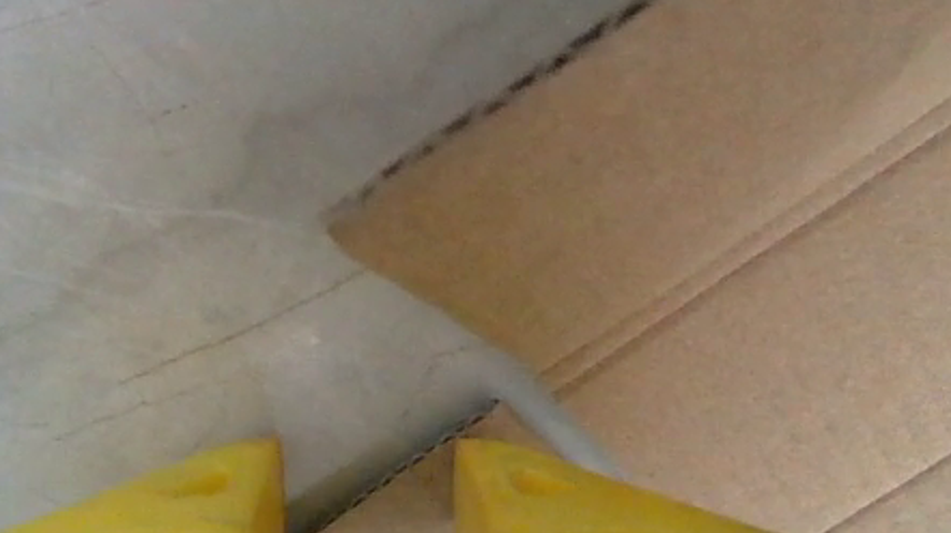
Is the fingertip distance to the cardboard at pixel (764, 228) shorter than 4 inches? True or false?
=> true
